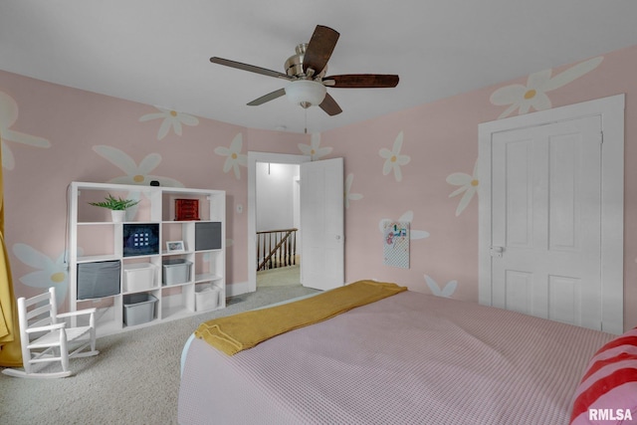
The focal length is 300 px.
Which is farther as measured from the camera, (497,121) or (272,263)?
(272,263)

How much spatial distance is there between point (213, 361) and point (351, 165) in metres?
3.27

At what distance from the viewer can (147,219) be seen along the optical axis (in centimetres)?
340

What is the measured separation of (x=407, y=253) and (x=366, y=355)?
2.39 metres

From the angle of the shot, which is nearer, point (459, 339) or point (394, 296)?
point (459, 339)

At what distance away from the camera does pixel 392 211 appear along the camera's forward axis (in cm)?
377

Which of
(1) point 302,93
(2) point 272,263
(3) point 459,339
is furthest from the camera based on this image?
(2) point 272,263

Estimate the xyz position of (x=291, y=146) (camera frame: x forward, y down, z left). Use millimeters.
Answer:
(4645, -1009, 420)

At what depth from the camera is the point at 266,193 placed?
7.93 m

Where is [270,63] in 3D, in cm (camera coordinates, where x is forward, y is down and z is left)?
(249, -123, 40)

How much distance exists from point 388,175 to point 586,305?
2230mm

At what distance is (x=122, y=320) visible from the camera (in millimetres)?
3061

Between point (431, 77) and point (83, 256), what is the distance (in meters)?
3.77

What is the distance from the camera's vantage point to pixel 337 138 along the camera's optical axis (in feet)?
14.5

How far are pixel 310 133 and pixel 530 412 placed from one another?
4.32m

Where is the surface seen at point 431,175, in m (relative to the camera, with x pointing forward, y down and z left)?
(3.40, -0.41, -1.27)

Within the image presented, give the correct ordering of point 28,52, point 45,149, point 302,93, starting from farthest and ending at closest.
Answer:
point 45,149
point 28,52
point 302,93

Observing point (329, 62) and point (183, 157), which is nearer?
point (329, 62)

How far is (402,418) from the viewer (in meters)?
0.97

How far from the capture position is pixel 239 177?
13.9ft

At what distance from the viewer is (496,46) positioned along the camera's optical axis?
2250mm

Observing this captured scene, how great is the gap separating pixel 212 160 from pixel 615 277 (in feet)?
13.7

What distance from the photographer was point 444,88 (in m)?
3.00
